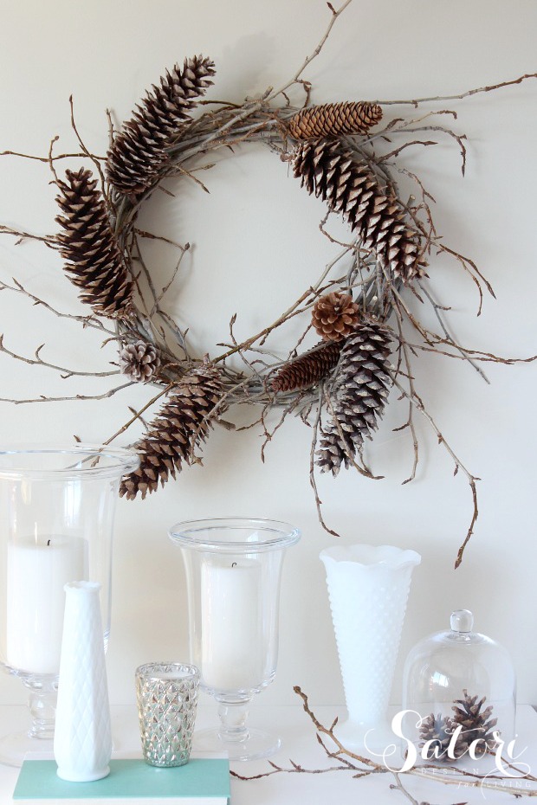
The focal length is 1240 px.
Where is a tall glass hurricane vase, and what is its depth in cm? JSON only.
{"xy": [234, 620], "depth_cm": 139.7}
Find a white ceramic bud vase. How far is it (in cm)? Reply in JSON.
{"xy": [367, 634], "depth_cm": 146.2}
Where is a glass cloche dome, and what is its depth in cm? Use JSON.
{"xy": [458, 694], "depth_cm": 142.3}
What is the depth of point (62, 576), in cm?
136.8
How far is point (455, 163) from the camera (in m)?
1.559
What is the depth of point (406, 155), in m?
1.552
